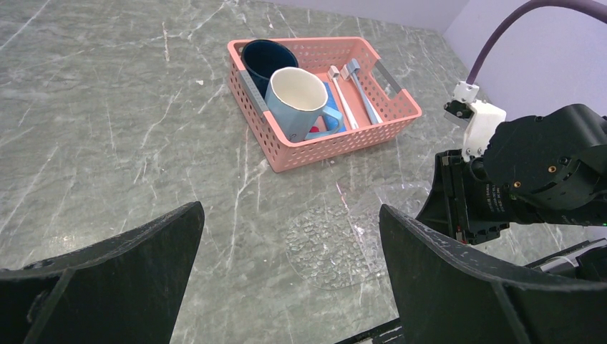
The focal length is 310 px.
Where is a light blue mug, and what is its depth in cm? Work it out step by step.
Location: (295, 94)
Opposite edges: (275, 120), (326, 89)
Size in pixels = sqrt((326 - 275)^2 + (120 - 89)^2) = 60 px
Real size ≈ 8.4 cm
Depth = focal length * real size / size in pixels = 310 * 8.4 / 60 = 43.4 cm
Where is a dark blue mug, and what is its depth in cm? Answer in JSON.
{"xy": [266, 56], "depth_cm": 50.6}
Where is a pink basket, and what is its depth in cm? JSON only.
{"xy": [319, 53], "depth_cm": 59.1}
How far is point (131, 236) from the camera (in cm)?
10.0
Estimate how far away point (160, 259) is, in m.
0.105
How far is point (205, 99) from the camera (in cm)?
50.2
